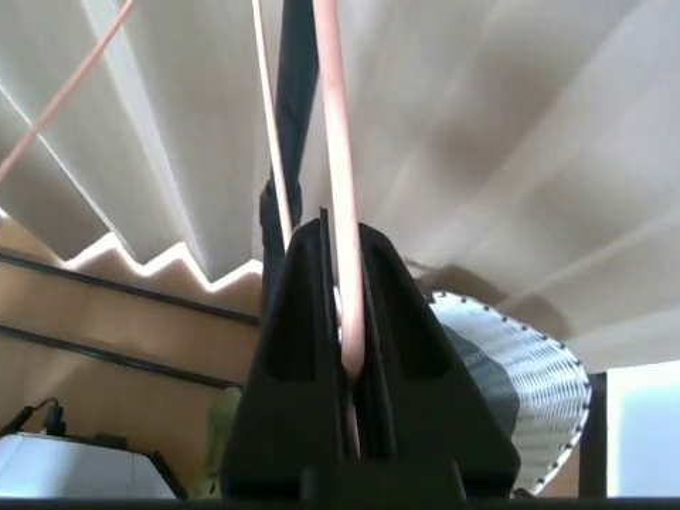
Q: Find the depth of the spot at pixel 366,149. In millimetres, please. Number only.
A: 578
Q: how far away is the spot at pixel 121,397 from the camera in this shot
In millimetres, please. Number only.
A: 968
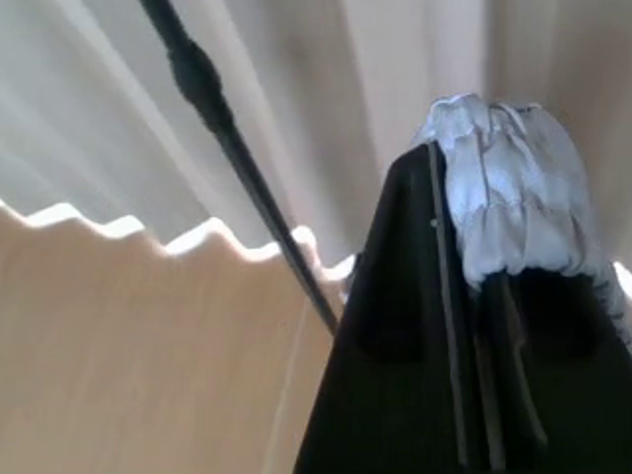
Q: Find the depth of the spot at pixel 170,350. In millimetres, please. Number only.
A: 1344
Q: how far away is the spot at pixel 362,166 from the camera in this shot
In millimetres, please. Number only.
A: 1044
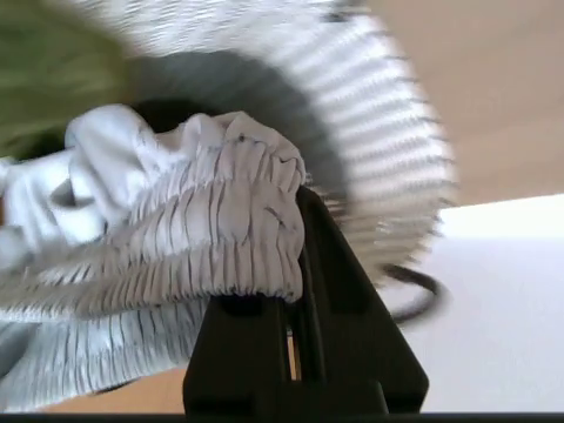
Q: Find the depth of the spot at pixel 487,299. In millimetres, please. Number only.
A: 746
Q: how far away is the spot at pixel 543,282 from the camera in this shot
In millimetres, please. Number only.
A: 687
